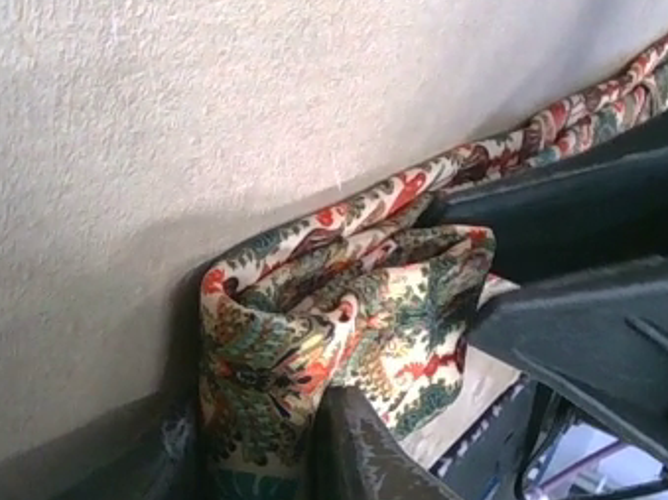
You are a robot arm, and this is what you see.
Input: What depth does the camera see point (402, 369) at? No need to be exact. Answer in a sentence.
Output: The depth is 16 centimetres.
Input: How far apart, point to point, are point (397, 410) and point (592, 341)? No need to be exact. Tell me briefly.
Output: About 5 centimetres.
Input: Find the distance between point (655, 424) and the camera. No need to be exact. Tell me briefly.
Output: Roughly 21 centimetres.
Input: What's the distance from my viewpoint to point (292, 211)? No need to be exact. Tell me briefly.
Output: 16 centimetres.
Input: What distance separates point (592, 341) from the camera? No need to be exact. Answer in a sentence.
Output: It's roughly 19 centimetres from the lens.
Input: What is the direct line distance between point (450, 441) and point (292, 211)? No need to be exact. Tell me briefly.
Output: Around 22 centimetres.
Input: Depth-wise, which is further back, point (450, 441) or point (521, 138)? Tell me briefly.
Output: Point (450, 441).
